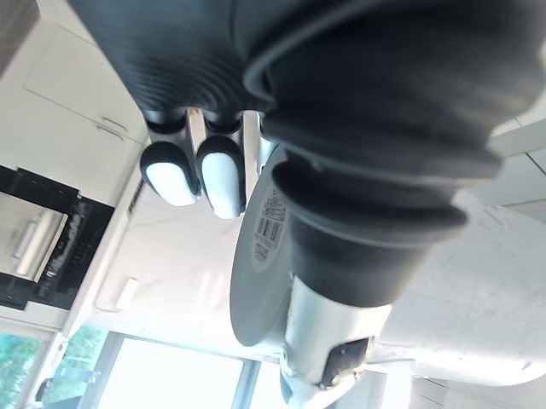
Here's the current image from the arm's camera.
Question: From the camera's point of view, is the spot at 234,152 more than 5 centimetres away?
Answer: yep

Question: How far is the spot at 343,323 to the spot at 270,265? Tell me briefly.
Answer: As the crow flies, the spot at 343,323 to the spot at 270,265 is 4.0 centimetres.

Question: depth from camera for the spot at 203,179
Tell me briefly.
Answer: The z-distance from the camera to the spot at 203,179 is 11.2 centimetres.

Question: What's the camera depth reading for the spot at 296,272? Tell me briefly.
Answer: The distance between the lens and the spot at 296,272 is 7.6 centimetres.

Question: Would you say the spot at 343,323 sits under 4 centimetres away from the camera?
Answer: nope

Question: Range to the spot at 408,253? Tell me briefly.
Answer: The spot at 408,253 is at a depth of 6.3 centimetres.

